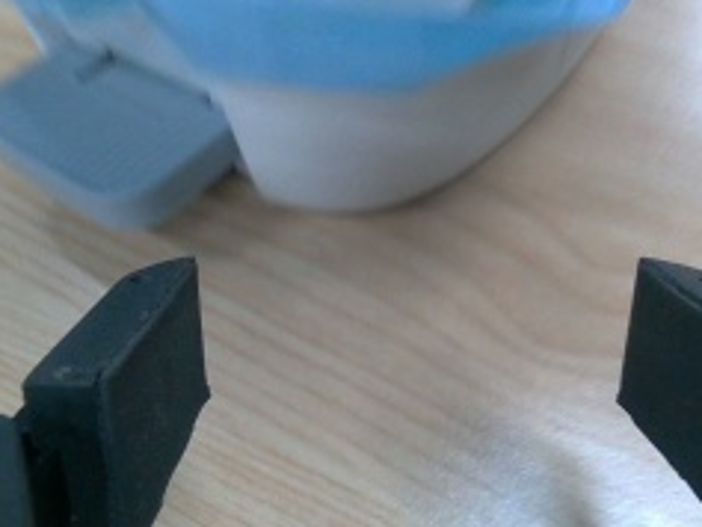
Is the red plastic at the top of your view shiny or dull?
The plastic is blue, not red.
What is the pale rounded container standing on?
A wood-grain surface.
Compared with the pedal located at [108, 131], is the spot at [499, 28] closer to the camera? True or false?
True.
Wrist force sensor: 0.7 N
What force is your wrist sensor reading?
0.7 N
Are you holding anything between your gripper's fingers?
No, nothing is held.
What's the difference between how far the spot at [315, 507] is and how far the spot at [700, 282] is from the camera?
39 mm behind.
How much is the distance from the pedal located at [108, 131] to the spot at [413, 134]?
Roughly 72 mm in a straight line.
